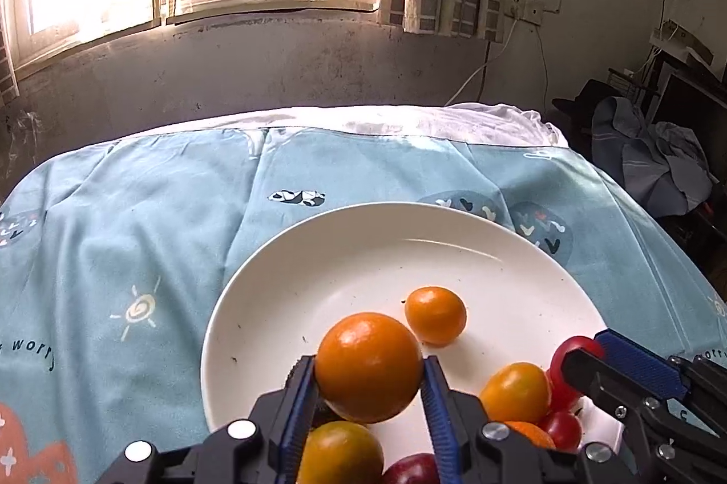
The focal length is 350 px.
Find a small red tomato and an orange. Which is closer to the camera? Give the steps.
Small red tomato: at (565, 429), depth ≈ 15.2 cm
Orange: at (368, 357), depth ≈ 10.6 cm
Depths: 10.6 < 15.2
Closer to the camera: orange
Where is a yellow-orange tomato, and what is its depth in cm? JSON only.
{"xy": [517, 393], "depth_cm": 16.3}
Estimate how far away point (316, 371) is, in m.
0.11
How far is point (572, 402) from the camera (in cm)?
16.5
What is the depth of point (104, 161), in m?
0.35
